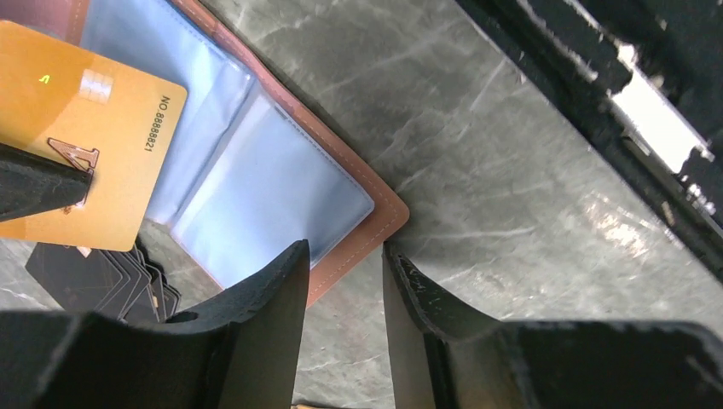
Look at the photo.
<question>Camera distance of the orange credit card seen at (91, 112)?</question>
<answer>Looks like 131mm.</answer>
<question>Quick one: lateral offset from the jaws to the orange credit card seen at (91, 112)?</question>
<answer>Roughly 91mm to the left for the orange credit card seen at (91, 112).</answer>
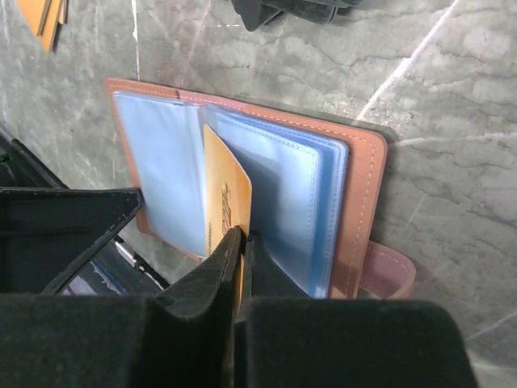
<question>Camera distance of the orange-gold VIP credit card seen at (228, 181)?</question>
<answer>Looks like 150mm.</answer>
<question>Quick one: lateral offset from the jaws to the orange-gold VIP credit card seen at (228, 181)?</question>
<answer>Roughly 8mm to the left for the orange-gold VIP credit card seen at (228, 181).</answer>
